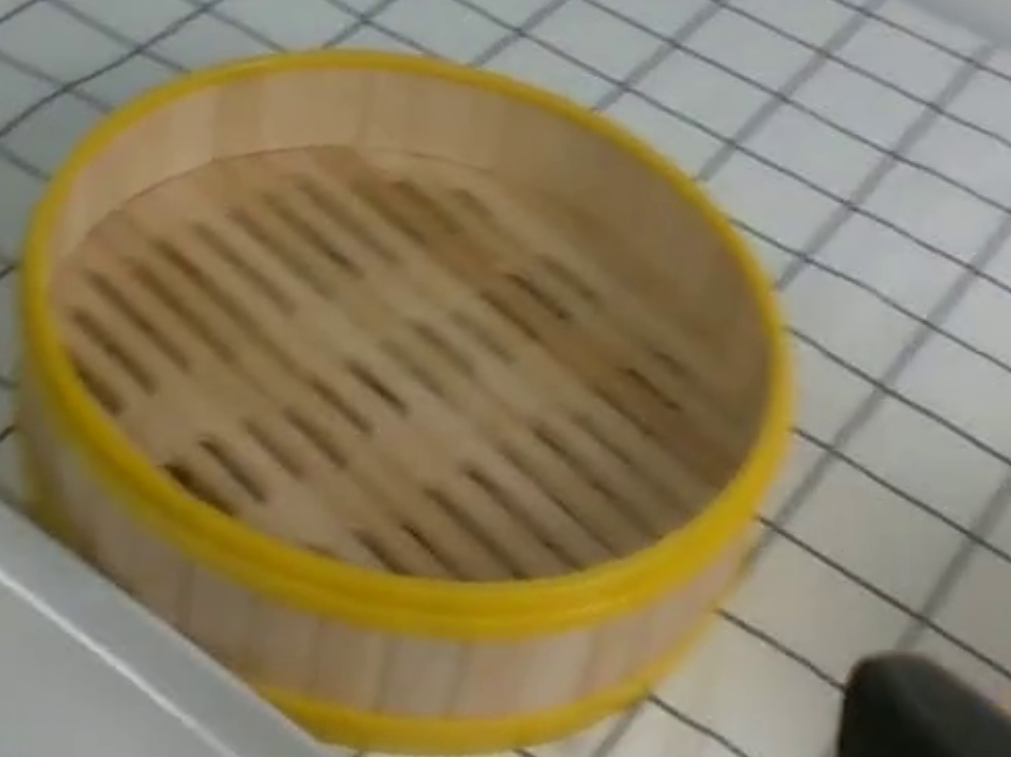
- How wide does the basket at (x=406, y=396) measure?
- roughly 23.0cm
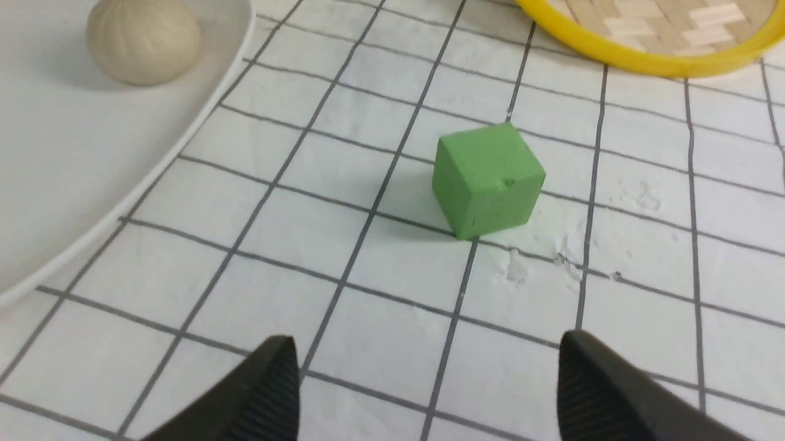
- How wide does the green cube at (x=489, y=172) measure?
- roughly 5.0cm
